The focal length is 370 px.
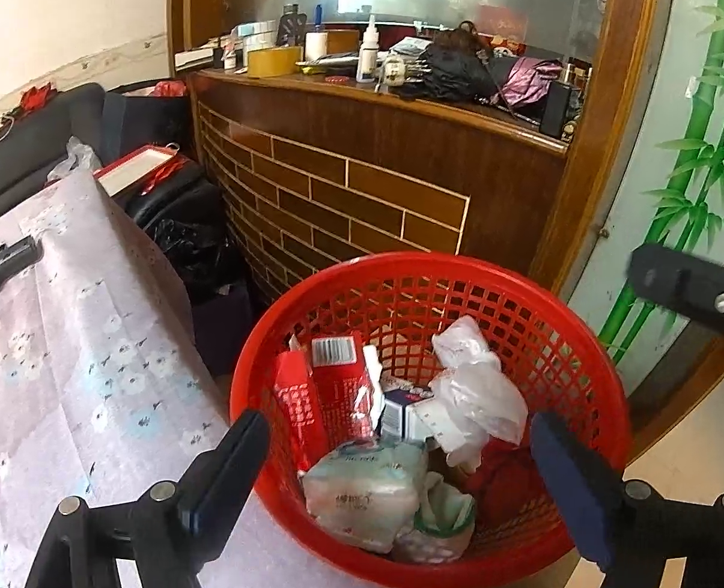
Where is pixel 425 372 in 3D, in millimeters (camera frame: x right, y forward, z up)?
(50, 287, -63)

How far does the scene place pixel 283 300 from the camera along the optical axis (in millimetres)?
214

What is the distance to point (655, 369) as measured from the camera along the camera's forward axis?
46.1 cm

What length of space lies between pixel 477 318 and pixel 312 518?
7.29 inches

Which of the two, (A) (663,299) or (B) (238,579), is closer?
(A) (663,299)

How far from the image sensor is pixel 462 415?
192 millimetres

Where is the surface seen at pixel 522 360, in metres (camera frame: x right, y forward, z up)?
(0.115, 0.246, -0.047)

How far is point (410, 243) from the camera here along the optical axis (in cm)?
56.4

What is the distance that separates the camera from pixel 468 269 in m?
0.25

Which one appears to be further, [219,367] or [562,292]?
[219,367]

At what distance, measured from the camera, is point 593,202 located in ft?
1.12

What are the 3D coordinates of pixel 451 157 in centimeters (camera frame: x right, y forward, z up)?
(11.0, 43.8, 17.5)

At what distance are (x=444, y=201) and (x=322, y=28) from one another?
18.68 inches

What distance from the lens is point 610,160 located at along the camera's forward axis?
0.30 metres

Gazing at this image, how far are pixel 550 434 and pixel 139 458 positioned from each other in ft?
0.67

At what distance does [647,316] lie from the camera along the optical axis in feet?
1.49

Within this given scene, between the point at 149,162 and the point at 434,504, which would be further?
the point at 149,162

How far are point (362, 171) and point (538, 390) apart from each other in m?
0.42

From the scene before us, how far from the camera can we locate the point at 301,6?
0.68 metres

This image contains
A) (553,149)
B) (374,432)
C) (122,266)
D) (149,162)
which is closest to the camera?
(374,432)

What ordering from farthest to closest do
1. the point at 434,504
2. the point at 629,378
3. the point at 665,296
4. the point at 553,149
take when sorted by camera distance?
the point at 629,378 → the point at 553,149 → the point at 434,504 → the point at 665,296

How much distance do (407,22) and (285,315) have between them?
604 millimetres

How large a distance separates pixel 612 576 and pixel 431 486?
146 mm
